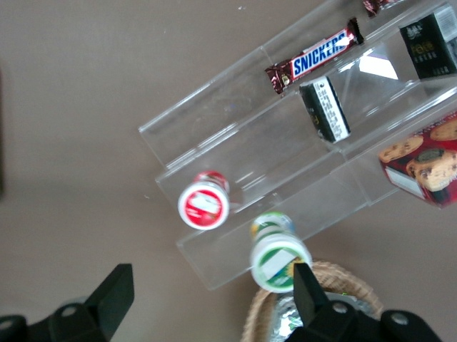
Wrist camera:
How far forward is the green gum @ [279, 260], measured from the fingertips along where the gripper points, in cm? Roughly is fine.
Close to 10 cm.

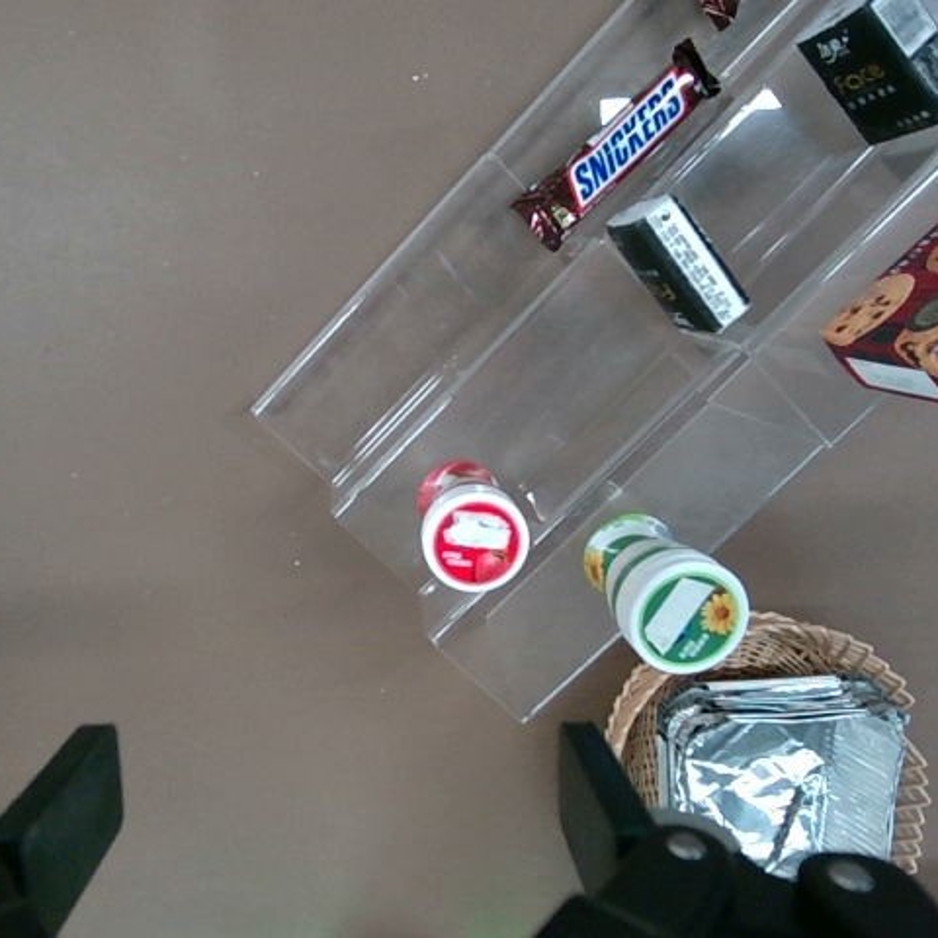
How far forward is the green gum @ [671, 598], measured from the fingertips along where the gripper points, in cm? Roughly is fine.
Close to 17 cm.

